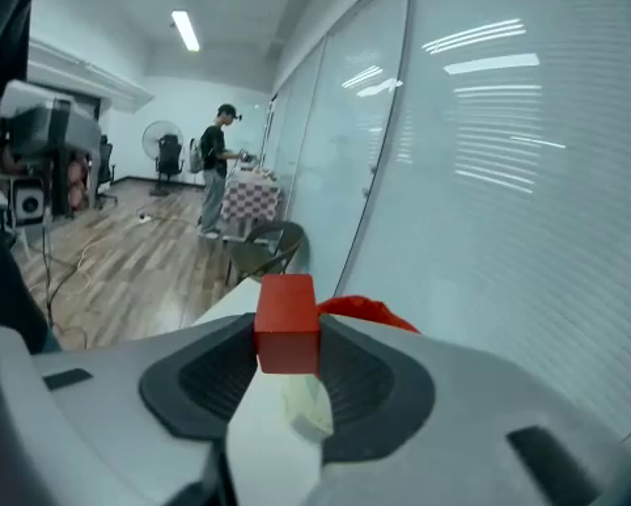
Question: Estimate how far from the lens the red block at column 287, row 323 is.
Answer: 0.3 feet

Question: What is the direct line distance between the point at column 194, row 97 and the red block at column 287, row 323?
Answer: 17.1 feet

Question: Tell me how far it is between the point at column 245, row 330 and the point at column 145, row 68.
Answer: 18.5 feet

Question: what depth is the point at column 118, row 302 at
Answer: 3.4 feet

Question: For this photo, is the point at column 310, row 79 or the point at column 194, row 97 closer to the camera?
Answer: the point at column 310, row 79

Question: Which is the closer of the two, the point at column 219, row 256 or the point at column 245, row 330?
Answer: the point at column 245, row 330

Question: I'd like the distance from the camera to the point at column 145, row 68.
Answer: 6.9 feet

